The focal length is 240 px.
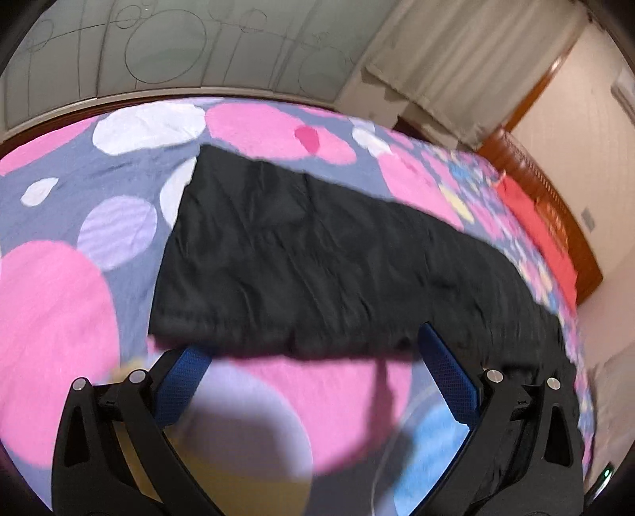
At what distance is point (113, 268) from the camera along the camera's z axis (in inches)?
3.39

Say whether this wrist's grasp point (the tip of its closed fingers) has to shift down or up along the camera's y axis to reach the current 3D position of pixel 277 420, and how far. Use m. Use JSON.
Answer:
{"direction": "down", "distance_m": 0.035}

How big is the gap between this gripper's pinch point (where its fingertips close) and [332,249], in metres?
0.040

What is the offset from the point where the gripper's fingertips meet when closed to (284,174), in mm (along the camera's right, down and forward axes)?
(-21, -87, 19)

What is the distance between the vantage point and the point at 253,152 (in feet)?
0.602

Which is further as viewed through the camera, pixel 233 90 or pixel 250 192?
pixel 233 90

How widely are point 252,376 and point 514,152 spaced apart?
1.940 m

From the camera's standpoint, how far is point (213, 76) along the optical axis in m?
1.150

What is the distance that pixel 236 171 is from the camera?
13.2cm

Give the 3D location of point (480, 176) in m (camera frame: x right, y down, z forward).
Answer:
(0.861, -0.426, 1.033)

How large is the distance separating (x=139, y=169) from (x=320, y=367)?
16.1 cm

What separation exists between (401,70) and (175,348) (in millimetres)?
2178

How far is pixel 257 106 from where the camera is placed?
0.787 feet

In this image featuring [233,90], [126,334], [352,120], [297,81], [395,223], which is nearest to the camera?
[126,334]

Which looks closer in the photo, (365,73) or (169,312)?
(169,312)

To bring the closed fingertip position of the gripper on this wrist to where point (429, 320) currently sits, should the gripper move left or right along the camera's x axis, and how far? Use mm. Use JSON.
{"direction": "right", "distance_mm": 67}

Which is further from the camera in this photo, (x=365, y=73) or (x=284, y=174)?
(x=365, y=73)

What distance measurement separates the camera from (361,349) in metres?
0.111

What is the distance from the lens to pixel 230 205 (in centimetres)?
12.0

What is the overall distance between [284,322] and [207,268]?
4.1 cm

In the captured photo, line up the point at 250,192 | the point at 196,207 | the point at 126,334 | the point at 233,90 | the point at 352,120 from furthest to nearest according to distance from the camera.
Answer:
1. the point at 233,90
2. the point at 352,120
3. the point at 250,192
4. the point at 196,207
5. the point at 126,334

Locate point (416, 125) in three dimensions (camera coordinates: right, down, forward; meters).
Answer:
(0.713, -0.950, 1.480)

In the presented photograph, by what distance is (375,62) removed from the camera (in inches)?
61.55

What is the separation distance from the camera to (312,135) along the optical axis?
0.250 metres

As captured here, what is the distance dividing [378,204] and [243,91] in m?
1.782

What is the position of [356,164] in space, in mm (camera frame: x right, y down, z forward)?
(43, -102, 254)

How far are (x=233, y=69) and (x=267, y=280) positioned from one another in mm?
1729
